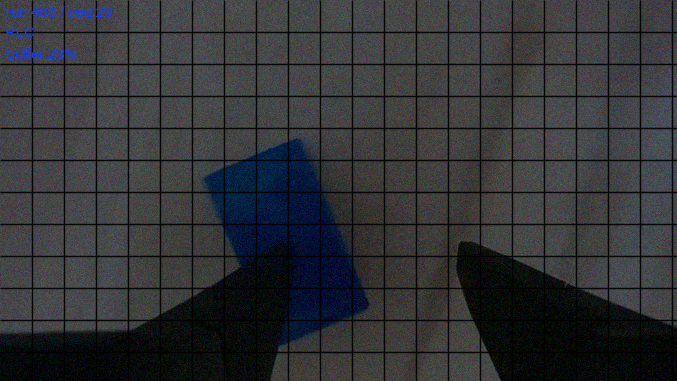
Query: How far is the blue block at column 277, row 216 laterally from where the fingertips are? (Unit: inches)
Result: Maybe 1.2 inches left.
